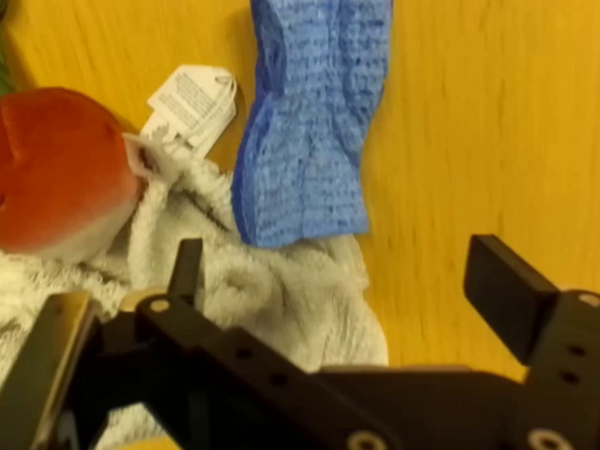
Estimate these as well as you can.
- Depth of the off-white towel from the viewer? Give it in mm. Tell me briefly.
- Somewhere near 259 millimeters.
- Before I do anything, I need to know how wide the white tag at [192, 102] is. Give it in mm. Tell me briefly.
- Just about 36 millimeters.
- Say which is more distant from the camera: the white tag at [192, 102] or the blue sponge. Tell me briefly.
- The white tag is the more distant one.
